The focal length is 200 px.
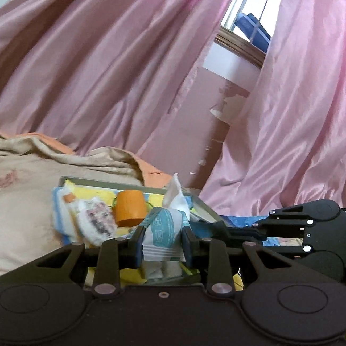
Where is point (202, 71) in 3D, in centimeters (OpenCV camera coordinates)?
(10.4, -34.5, 60.6)

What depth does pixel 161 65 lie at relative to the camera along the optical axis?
479 millimetres

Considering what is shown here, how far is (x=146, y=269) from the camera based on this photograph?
0.224 m

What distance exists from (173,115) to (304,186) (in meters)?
0.625

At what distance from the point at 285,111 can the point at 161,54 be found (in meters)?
0.465

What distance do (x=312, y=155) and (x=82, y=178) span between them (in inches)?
33.00

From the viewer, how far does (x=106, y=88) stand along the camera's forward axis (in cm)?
42.7

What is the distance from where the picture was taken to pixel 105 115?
1.676ft

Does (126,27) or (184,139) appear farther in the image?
(184,139)

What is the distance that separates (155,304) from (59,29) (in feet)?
1.634

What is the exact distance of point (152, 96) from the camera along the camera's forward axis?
0.512 m

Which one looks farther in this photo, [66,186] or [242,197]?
[242,197]

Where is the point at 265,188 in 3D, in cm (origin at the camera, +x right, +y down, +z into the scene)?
(33.0, 5.3, 65.6)

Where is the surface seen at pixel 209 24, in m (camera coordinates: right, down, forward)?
(0.115, -0.458, 0.481)

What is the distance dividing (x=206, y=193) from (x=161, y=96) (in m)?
0.305

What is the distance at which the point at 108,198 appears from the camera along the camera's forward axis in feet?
1.288

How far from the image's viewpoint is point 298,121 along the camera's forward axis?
23.91 inches

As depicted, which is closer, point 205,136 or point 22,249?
point 22,249

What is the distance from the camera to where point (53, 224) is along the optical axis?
0.847ft

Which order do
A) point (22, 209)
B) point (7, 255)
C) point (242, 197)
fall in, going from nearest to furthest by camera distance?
point (7, 255) < point (22, 209) < point (242, 197)

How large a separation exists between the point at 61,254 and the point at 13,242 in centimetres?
20.1

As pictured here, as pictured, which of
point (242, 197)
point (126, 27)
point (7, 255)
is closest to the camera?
point (7, 255)

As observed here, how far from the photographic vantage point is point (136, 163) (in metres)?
0.539
